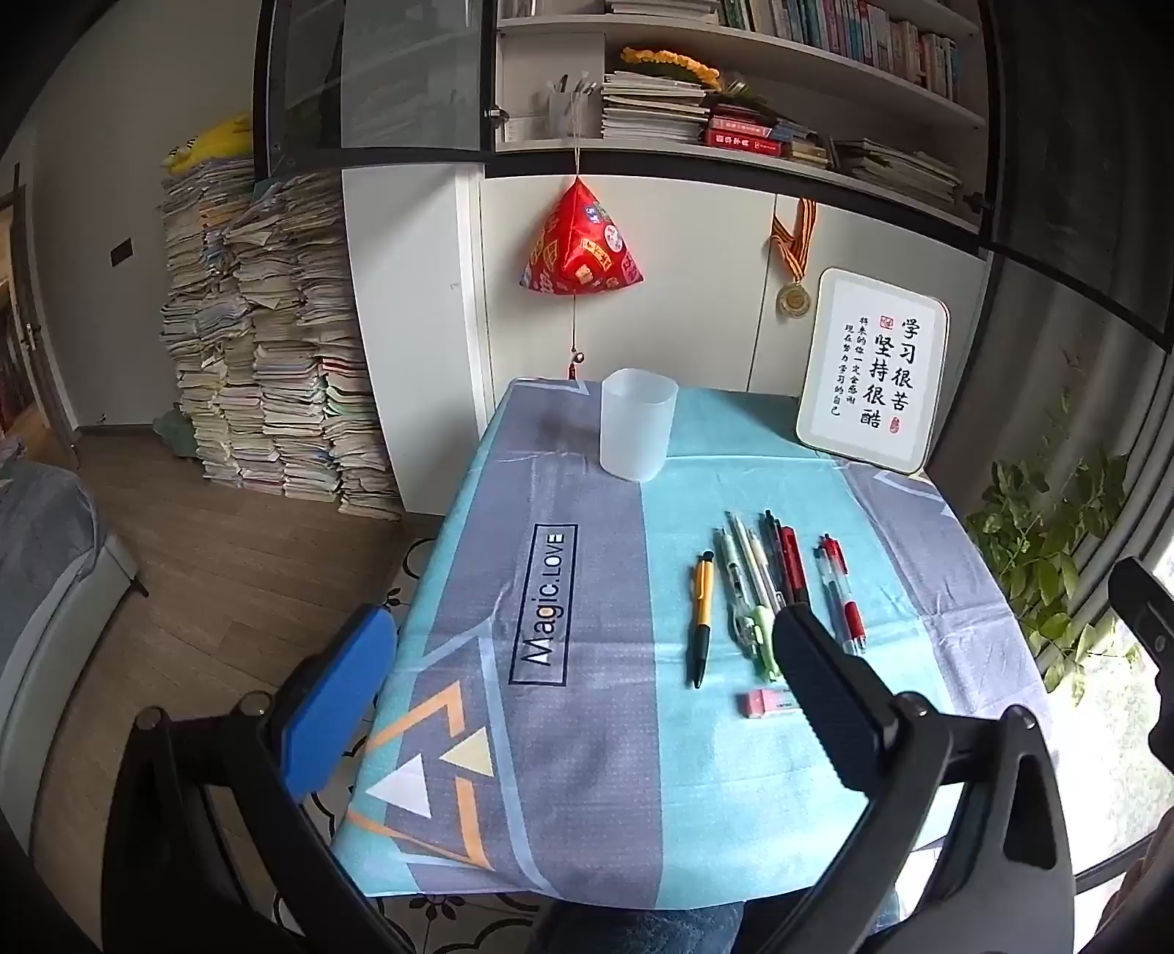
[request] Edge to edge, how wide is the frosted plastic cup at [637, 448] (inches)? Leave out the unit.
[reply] 2.7
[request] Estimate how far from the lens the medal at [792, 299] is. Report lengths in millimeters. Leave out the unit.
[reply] 724
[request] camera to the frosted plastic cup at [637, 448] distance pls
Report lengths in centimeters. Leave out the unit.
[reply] 44.5
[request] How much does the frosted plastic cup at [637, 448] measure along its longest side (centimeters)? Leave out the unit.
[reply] 11.5
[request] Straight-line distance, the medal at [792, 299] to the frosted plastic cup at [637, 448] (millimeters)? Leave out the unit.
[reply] 524
